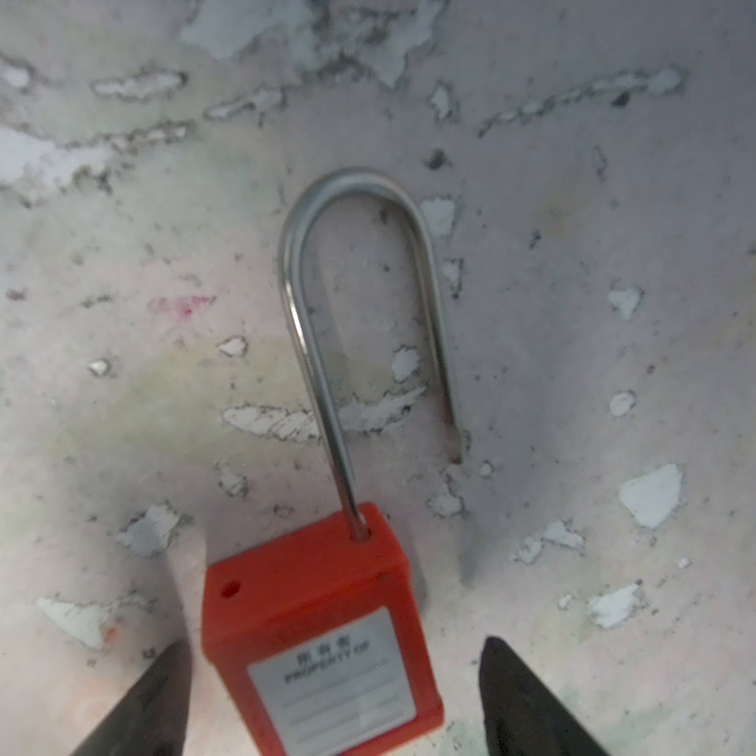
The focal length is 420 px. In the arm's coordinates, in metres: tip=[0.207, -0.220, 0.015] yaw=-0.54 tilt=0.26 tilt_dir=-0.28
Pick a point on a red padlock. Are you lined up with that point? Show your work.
Red padlock: pixel (312, 634)
Where the gripper would land: (327, 659)
Error right in the image ≈ -0.005 m
Error up in the image ≈ 0.018 m
Image right, in the arm's axes = (cos(yaw), sin(yaw)) = (cos(-0.54), sin(-0.54)) = (0.858, -0.514)
Image up, in the arm's axes = (-sin(yaw), cos(yaw)) = (0.514, 0.858)
Move = error right * image right + error up * image up = -0.005 * (0.858, -0.514) + 0.018 * (0.514, 0.858) = (0.005, 0.018) m
Goal = tip + move = (0.207, -0.220) + (0.005, 0.018) = (0.212, -0.202) m
Length of the move = sqrt(0.005^2 + 0.018^2) = 0.019 m
Lined up (within 0.02 m)? 0.019 < 0.02, so yes
